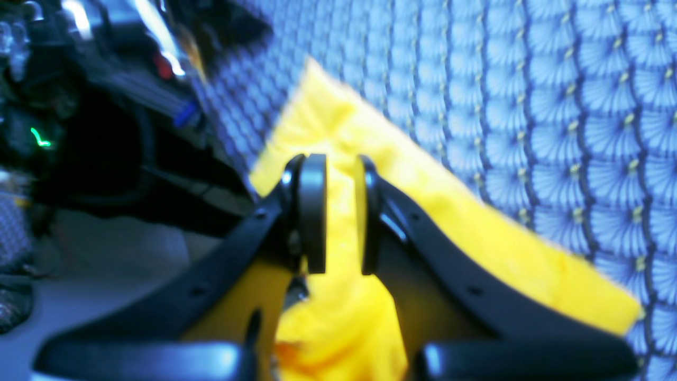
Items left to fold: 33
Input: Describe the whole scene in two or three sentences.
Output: A dark gripper reaches in from the bottom of the view over a rumpled yellow cloth. The cloth rests on a blue-grey surface with a repeating fan-like quilted pattern. On the left is a dark, blurry area with some black equipment and a small green light.
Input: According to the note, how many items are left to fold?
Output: 33 items
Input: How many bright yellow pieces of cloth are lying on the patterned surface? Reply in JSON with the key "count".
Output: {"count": 1}
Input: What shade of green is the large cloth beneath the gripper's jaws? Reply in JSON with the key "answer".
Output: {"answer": "The large cloth beneath the jaws isn't green; it is bright yellow."}
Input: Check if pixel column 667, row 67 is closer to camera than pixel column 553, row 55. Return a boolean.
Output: true
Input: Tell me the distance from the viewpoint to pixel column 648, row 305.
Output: 15.3 centimeters
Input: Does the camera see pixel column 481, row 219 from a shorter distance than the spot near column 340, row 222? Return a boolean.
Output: true
